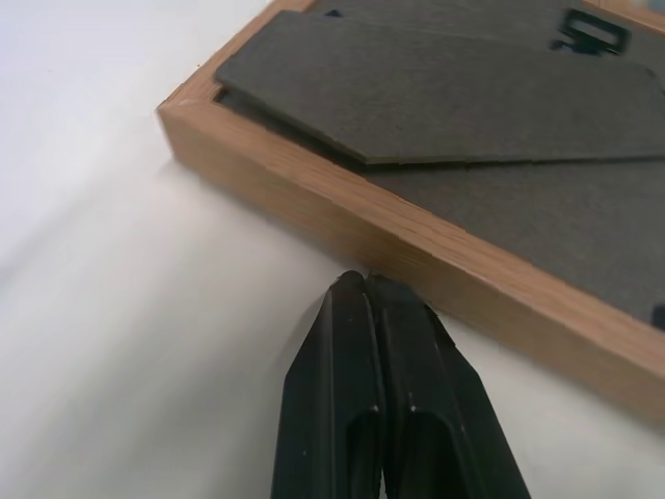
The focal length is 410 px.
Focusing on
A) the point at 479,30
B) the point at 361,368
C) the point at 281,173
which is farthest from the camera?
the point at 479,30

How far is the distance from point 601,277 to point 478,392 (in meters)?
0.045

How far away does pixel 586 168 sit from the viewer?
0.335 feet

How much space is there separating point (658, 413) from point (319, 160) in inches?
3.56

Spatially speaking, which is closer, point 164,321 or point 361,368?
point 361,368

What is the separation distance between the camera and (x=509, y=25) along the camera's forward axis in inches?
5.33

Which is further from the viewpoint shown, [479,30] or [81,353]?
[479,30]

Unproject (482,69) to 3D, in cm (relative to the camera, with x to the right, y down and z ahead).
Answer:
(4.0, -4.9, 10.8)

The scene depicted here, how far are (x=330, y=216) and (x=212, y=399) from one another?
0.158 ft

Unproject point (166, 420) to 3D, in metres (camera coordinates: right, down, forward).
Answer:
(-0.036, 0.037, 0.088)

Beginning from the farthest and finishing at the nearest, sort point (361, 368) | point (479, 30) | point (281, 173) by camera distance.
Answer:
point (479, 30) → point (281, 173) → point (361, 368)

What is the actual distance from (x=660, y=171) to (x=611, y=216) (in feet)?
0.080

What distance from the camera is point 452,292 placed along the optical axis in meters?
0.089

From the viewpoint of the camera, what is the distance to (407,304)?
7.3 centimetres

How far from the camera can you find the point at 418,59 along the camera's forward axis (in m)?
0.105

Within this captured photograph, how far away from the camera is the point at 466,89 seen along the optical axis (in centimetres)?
10.3

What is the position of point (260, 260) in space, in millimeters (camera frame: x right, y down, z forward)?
(-19, 2, 107)

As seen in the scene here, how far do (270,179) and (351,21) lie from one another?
5.3 cm

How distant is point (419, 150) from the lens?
93 mm

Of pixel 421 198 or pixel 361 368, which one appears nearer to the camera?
pixel 361 368

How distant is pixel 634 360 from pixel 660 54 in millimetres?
119

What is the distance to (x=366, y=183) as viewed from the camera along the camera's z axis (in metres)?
0.089

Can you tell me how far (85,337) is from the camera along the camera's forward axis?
3.73 inches
